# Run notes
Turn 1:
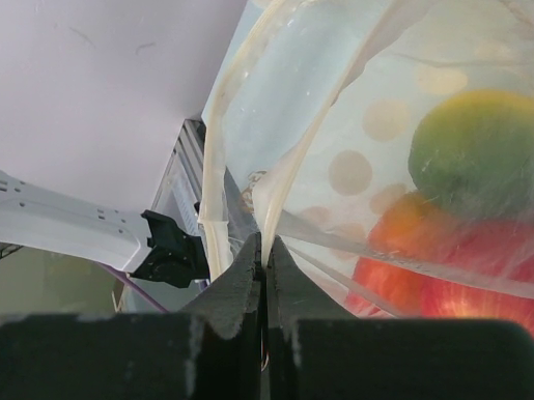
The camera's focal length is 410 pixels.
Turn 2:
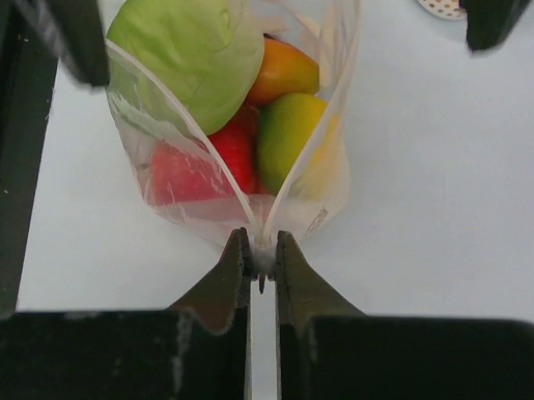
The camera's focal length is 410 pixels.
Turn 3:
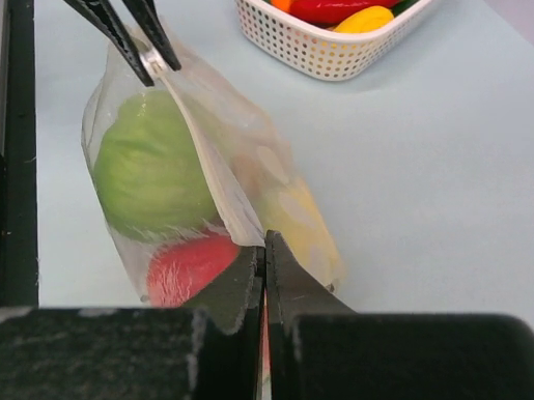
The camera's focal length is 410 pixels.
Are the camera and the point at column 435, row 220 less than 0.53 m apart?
Yes.
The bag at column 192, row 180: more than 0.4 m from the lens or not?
No.
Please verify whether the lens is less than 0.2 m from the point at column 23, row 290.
No.
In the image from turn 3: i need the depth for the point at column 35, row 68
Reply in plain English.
Seen from the camera, the point at column 35, row 68 lies at a depth of 0.51 m.
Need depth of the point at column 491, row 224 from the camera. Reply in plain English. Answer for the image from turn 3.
By my estimate, the point at column 491, row 224 is 0.42 m from the camera.
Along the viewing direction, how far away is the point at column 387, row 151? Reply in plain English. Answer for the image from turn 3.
Seen from the camera, the point at column 387, row 151 lies at a depth of 0.46 m.
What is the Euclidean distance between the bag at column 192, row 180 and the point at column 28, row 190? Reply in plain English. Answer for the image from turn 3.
The distance separating the bag at column 192, row 180 and the point at column 28, row 190 is roughly 0.28 m.
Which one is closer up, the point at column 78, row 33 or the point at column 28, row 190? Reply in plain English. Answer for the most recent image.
Between the point at column 78, row 33 and the point at column 28, row 190, the one more in the foreground is the point at column 28, row 190.
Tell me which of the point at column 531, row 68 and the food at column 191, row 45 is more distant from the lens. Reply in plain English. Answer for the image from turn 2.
Of the point at column 531, row 68 and the food at column 191, row 45, the one sitting further away is the point at column 531, row 68.
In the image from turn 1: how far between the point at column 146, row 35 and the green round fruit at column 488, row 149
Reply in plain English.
The real-world distance between the point at column 146, row 35 and the green round fruit at column 488, row 149 is approximately 0.56 m.
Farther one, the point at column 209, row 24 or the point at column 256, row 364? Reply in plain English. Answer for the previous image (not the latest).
Between the point at column 209, row 24 and the point at column 256, row 364, the greater distance from the camera belongs to the point at column 209, row 24.
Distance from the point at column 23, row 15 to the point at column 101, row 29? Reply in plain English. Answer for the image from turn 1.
Measured point to point, the point at column 101, row 29 and the point at column 23, row 15 are 0.10 m apart.
